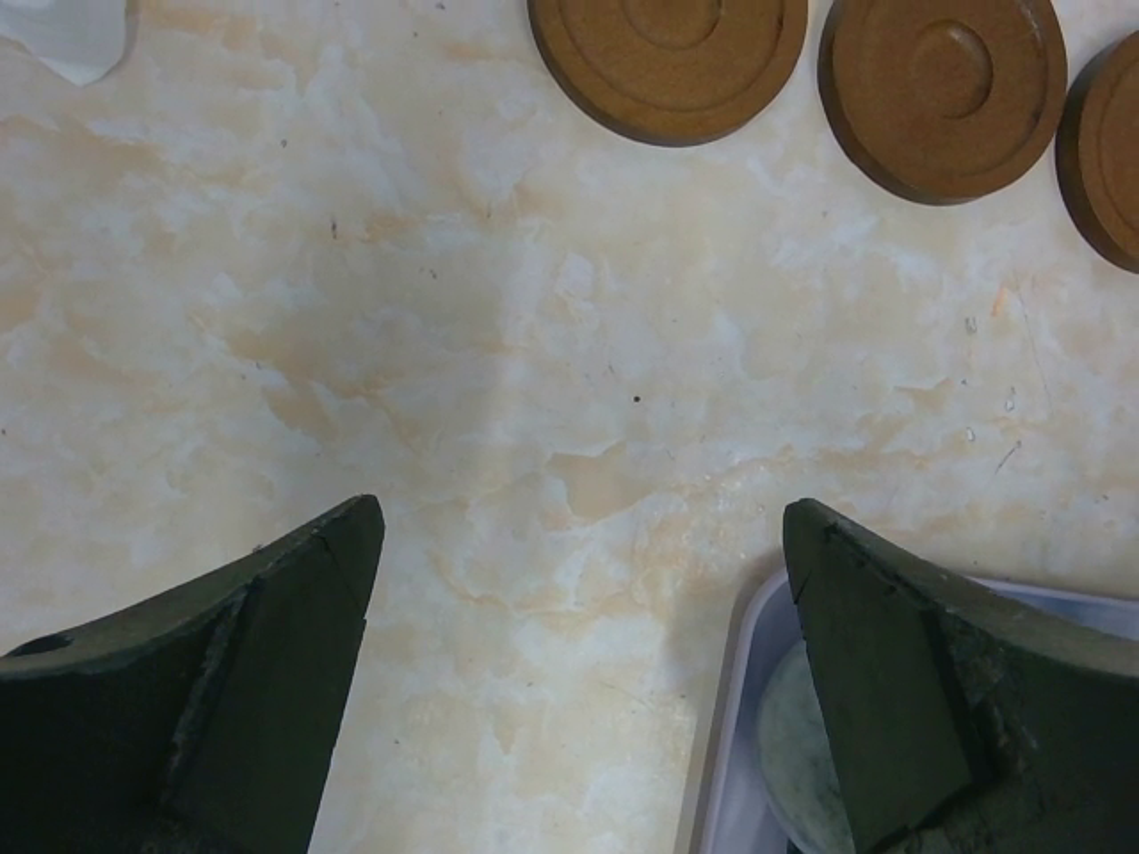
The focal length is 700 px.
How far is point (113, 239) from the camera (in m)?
0.236
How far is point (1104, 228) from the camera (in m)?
0.299
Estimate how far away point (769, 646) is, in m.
0.275
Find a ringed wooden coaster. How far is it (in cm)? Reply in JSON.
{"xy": [1097, 143], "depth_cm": 29.7}
